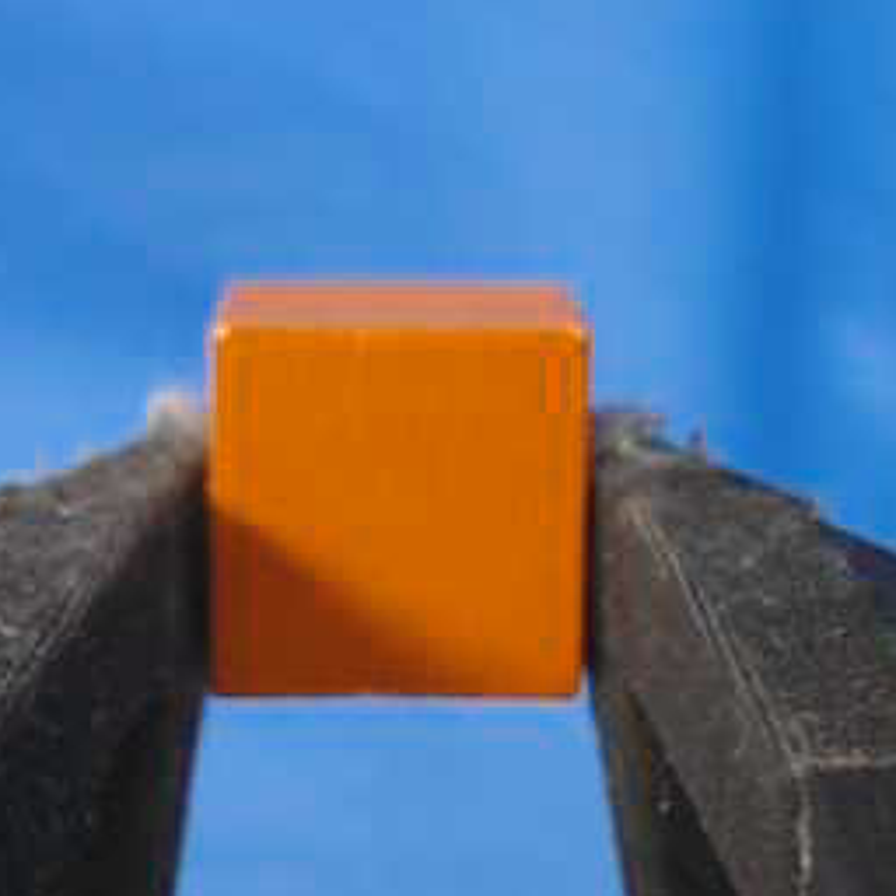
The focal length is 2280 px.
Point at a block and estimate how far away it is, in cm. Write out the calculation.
Pixel: (397, 488)
Edges: (399, 281), (399, 694)
Size in the image = 694 − 281 = 413 px
Actual size ≈ 2.8 cm
Depth = focal length × actual size ÷ size in the image = 2280 × 2.8 ÷ 413 = 15.5 cm
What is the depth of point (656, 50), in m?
0.380
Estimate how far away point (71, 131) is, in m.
0.391
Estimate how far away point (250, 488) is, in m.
0.150
